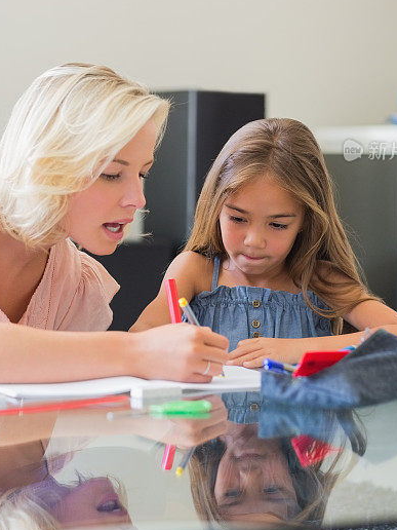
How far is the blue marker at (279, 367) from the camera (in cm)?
99.4
